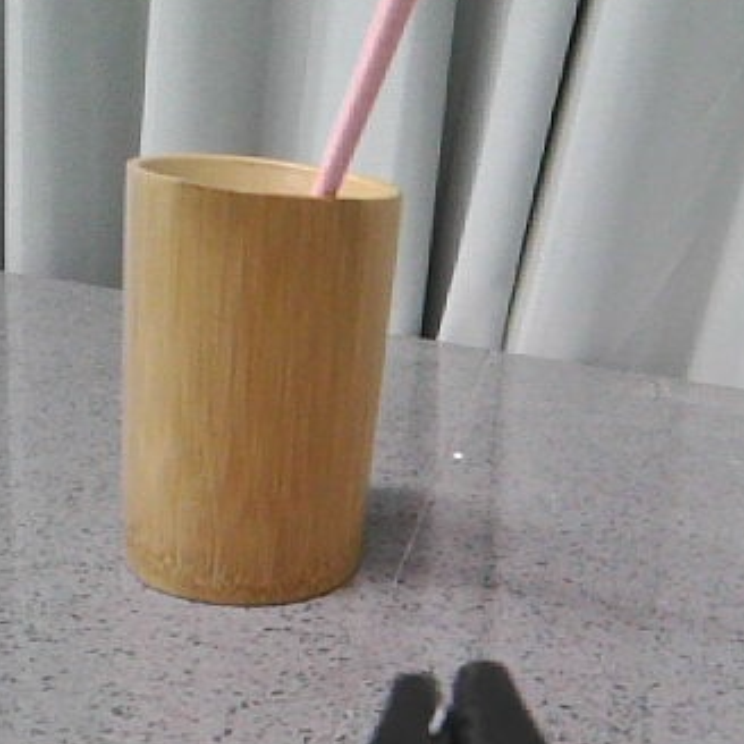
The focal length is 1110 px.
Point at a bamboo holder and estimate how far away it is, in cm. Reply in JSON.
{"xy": [259, 282], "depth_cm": 31.0}
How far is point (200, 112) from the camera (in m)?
0.68
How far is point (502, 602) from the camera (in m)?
0.37
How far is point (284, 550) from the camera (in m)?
0.34
